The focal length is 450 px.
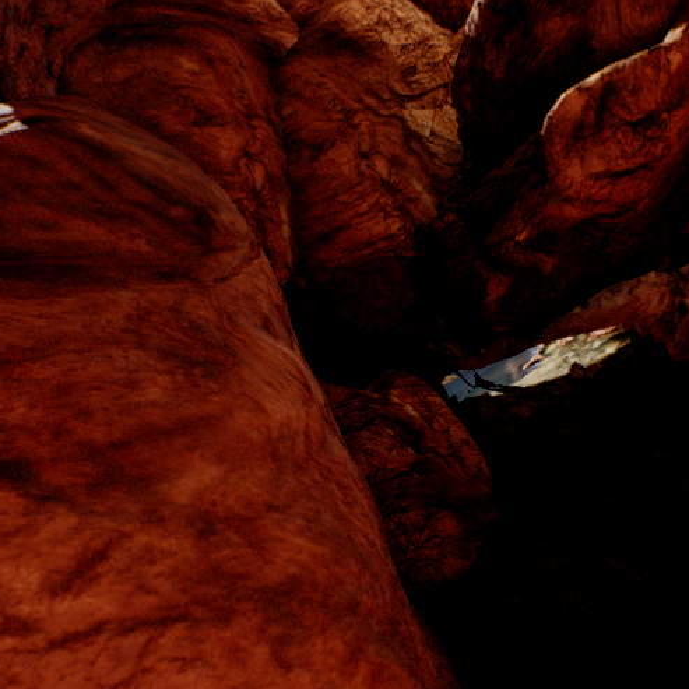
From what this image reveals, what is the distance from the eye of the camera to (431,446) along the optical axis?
1481 centimetres

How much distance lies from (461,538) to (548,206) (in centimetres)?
1012

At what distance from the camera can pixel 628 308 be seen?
16.0 metres

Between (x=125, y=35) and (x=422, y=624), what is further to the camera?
(x=125, y=35)

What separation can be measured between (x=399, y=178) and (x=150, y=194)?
36.8ft

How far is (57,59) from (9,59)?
19.8 feet

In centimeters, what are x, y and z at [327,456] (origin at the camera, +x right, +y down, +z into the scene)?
(-32, 225, 887)

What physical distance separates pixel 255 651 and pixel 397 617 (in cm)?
291

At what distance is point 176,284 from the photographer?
30.3ft

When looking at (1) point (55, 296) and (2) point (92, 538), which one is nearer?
(2) point (92, 538)

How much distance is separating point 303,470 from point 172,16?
694 inches

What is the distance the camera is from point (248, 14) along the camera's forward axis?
739 inches

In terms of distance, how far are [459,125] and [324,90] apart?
715cm

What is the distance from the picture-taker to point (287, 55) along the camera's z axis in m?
18.7

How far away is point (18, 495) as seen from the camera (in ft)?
18.9

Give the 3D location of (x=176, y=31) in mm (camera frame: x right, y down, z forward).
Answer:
(-5804, -10857, 16079)

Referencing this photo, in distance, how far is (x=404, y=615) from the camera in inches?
312

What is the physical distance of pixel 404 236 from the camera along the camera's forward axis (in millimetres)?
18408

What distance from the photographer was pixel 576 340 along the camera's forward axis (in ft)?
156

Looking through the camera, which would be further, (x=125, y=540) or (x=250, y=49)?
(x=250, y=49)

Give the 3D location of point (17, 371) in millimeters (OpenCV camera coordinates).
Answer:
(-4509, 383, 6320)

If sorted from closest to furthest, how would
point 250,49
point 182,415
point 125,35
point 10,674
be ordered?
point 10,674
point 182,415
point 125,35
point 250,49

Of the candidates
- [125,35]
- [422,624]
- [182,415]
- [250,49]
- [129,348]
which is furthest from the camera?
[250,49]
